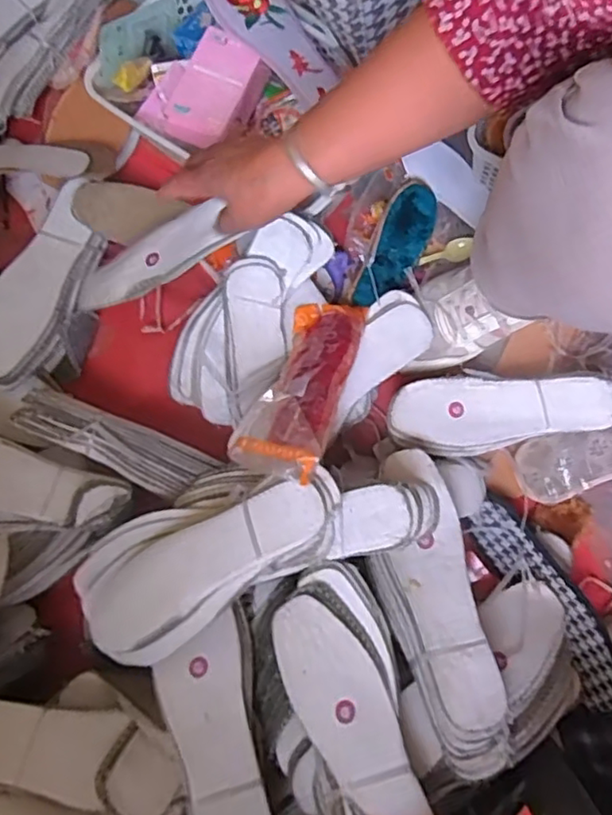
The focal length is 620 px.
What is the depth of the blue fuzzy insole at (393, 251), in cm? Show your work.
Endpoints: (416, 180), (368, 308)
Real size ≈ 14.7 cm
Apparent size = sqrt((416 - 368)^2 + (308 - 180)^2) = 137 px
Distance = focal length * real size / apparent size = 620 * 14.7 / 137 = 66.5 cm
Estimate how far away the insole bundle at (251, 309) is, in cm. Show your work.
Endpoints: (309, 219), (197, 410)
Real size ≈ 22.2 cm
Apparent size = sqrt((309 - 197)^2 + (410 - 219)^2) = 221 px
Distance = focal length * real size / apparent size = 620 * 22.2 / 221 = 62.3 cm
